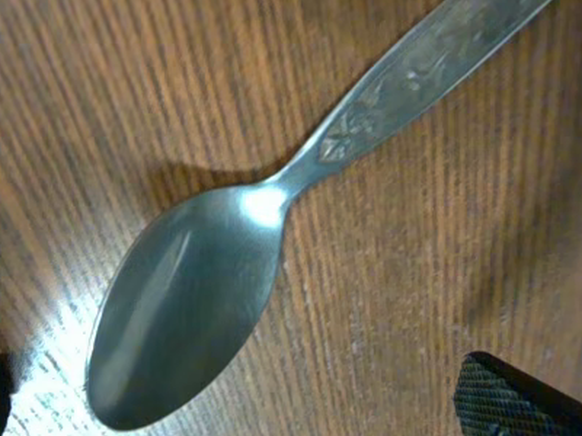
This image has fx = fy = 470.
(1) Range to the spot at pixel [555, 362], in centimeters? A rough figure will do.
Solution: 12 centimeters
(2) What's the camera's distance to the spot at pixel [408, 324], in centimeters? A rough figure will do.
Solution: 11 centimeters
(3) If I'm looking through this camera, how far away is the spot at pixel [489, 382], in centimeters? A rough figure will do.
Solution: 9 centimeters
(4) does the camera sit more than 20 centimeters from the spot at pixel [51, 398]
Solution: no
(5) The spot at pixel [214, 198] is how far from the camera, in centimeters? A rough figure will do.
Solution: 8 centimeters
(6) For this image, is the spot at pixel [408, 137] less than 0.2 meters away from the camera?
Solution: yes
